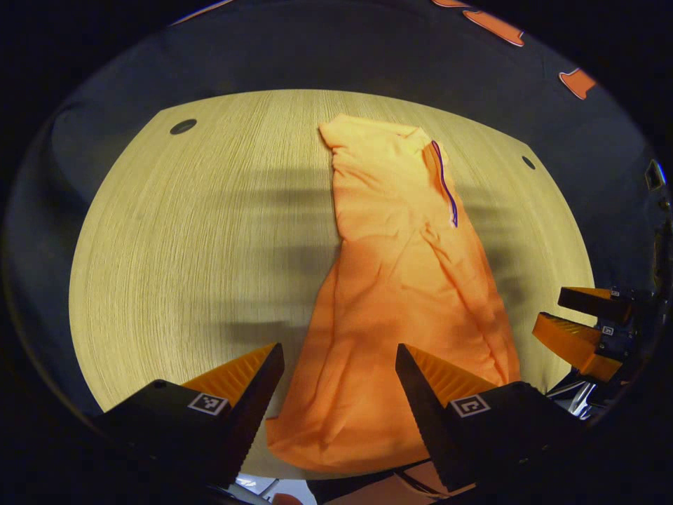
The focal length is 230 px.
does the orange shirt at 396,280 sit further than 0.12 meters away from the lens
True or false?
true

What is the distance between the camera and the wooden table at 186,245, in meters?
approx. 0.215 meters

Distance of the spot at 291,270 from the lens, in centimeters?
approx. 21.9 centimeters

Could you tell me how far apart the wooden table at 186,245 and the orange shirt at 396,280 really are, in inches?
approx. 9.2 inches

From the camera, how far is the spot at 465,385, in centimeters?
approx. 7.8 centimeters

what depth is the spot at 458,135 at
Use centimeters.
approx. 39.2 centimeters

